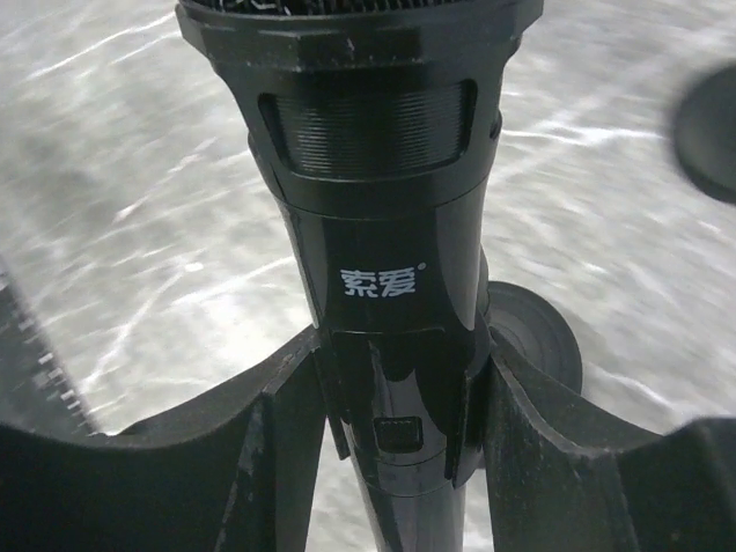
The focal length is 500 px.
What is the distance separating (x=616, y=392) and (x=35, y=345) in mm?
453

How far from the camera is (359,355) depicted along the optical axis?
109 mm

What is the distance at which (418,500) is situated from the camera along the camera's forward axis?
13.9 cm

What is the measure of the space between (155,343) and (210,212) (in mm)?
113

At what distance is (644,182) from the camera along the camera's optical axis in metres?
0.34

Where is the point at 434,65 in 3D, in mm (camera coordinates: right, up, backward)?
(9, 30, -70)

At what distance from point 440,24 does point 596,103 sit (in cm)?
35.6

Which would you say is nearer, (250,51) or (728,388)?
(250,51)

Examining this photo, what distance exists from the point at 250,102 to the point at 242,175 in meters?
0.37

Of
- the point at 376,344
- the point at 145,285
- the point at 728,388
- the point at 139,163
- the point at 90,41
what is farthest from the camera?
the point at 90,41

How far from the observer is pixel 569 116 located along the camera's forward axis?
370mm

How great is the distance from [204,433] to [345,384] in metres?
0.05

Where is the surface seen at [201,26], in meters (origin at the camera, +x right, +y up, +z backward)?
(-0.023, 0.035, -0.073)

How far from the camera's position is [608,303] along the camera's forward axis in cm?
33.1

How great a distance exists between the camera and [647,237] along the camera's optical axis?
0.33 meters

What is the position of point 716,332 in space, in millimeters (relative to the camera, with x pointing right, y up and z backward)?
(231, -38, -308)

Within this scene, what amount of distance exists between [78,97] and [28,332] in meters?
0.22

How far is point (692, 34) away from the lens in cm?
36.0

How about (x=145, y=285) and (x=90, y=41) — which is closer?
(x=145, y=285)

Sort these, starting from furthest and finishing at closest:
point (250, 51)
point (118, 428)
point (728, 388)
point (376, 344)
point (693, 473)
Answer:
point (118, 428) > point (728, 388) > point (376, 344) > point (250, 51) > point (693, 473)

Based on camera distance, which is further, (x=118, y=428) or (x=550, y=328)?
(x=118, y=428)

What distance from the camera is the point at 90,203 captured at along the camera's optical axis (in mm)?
464

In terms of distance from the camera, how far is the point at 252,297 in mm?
401
